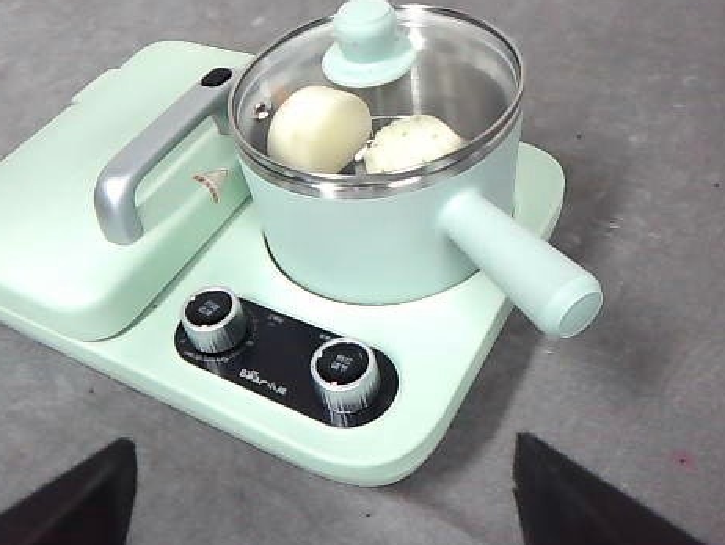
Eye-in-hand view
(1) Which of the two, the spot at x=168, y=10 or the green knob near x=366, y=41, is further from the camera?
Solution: the spot at x=168, y=10
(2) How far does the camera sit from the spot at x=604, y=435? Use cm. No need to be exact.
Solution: 39 centimeters
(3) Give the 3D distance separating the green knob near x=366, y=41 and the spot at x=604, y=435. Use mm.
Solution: 240 millimeters
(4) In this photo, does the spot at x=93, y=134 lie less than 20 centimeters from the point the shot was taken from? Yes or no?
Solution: no
